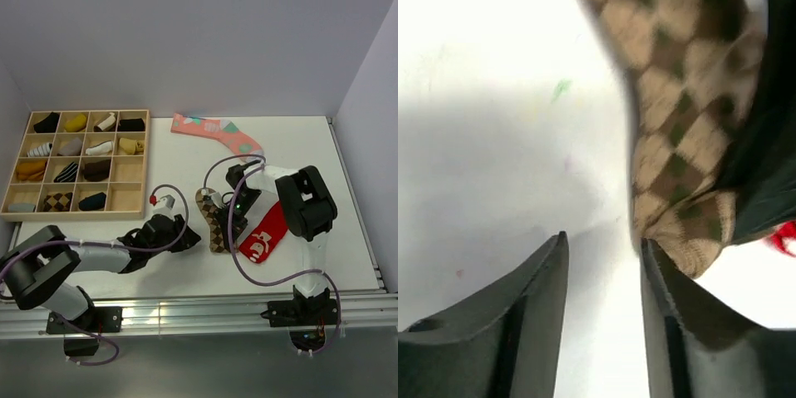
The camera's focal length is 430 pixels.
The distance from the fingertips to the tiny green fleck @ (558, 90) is 2.6 in.
